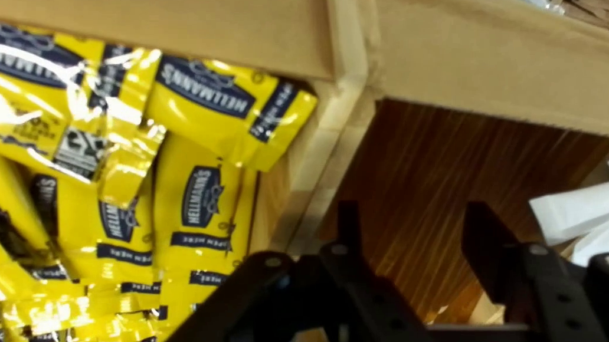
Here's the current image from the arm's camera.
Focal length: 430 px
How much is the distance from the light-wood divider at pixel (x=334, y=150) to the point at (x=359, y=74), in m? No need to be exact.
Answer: 0.02
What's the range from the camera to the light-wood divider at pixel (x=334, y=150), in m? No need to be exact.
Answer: 0.12
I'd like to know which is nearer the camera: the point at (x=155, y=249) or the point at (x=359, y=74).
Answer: point at (x=359, y=74)
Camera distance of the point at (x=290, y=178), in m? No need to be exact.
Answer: 0.13
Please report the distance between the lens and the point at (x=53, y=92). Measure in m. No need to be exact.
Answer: 0.10
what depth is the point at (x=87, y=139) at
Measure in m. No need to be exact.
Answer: 0.12
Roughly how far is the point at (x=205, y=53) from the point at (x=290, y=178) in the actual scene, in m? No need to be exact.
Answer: 0.04
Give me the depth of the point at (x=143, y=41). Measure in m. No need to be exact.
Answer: 0.10
